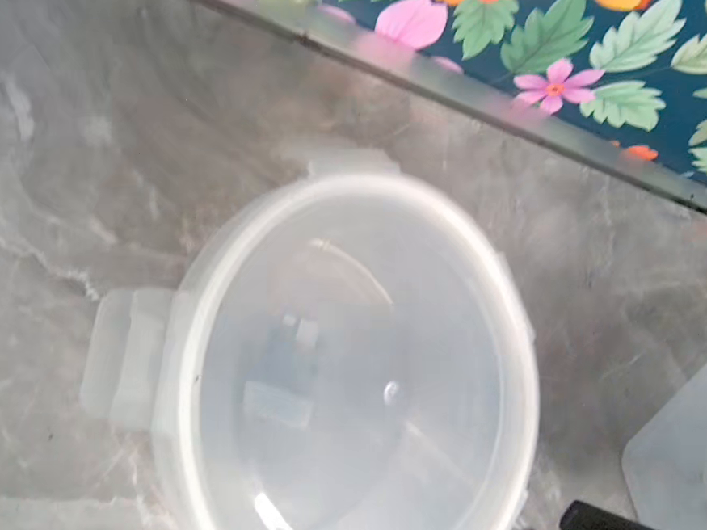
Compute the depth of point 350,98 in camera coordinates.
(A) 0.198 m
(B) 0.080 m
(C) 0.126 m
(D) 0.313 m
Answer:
(D) 0.313 m
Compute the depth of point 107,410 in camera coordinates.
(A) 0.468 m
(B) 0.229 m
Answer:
(B) 0.229 m
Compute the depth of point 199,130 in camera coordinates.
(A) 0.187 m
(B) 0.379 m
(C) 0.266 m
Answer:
(C) 0.266 m
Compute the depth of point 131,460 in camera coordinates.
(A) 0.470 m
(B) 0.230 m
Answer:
(B) 0.230 m
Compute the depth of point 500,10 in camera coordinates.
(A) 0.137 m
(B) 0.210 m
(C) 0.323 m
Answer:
(C) 0.323 m
